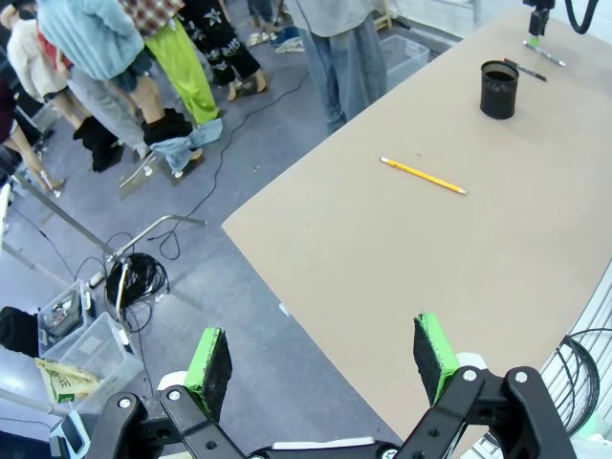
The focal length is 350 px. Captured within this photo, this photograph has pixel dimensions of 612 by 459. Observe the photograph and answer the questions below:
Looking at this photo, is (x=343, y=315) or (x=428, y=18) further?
(x=428, y=18)

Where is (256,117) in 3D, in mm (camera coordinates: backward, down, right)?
(-2366, -834, -342)

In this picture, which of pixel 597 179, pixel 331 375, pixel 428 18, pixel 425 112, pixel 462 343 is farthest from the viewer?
pixel 428 18

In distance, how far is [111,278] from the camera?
1.899 meters

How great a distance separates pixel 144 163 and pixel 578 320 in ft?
9.034

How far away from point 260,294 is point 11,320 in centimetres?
164.8

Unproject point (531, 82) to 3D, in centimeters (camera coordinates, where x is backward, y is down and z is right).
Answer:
(-64.2, -35.9, 53.7)

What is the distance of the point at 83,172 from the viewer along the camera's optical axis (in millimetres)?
2890

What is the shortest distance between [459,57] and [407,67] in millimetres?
1471

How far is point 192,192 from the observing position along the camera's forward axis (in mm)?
2147

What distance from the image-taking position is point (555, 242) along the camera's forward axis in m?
0.460

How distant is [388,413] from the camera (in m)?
0.422

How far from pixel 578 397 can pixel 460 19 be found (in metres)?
2.547

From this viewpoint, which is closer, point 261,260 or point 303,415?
point 261,260

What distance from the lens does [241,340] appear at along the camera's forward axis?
1516mm

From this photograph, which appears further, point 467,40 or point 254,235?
point 467,40

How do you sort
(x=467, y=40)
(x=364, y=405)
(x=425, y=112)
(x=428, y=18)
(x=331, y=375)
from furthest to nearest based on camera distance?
1. (x=428, y=18)
2. (x=331, y=375)
3. (x=364, y=405)
4. (x=467, y=40)
5. (x=425, y=112)

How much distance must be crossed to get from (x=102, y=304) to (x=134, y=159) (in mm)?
1307

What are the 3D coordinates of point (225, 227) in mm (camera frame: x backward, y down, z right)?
(-679, -14, -158)

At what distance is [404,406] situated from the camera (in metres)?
0.420

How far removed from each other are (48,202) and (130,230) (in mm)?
888

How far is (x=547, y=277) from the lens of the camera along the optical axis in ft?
1.441

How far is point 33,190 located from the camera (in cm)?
121.3
